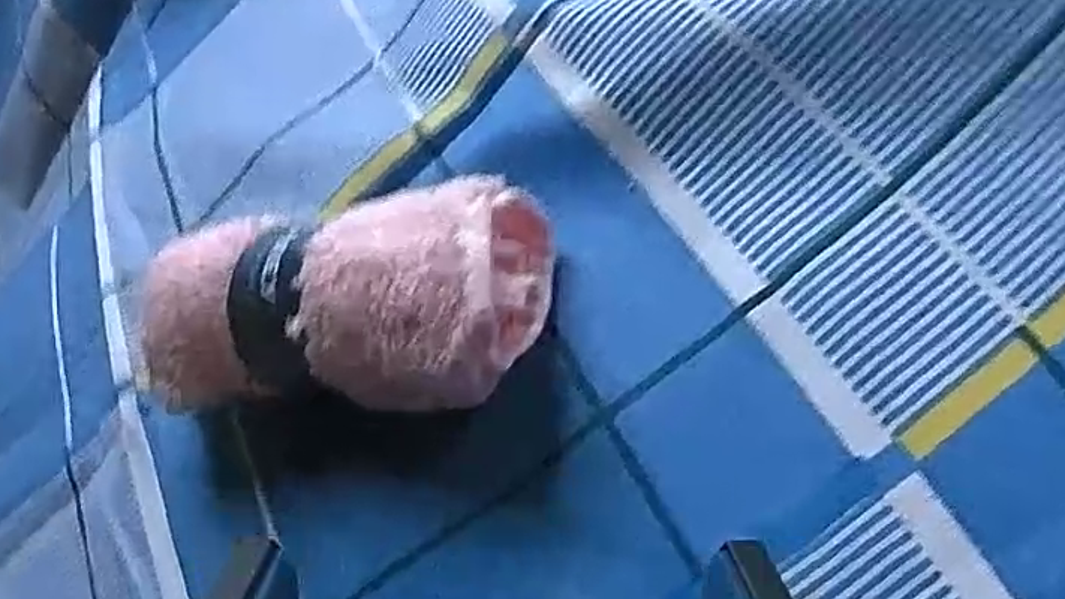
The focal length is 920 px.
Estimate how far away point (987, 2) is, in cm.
18.3
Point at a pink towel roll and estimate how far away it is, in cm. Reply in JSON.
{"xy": [370, 301], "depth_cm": 20.3}
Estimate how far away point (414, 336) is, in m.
0.198
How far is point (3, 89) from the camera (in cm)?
50.1
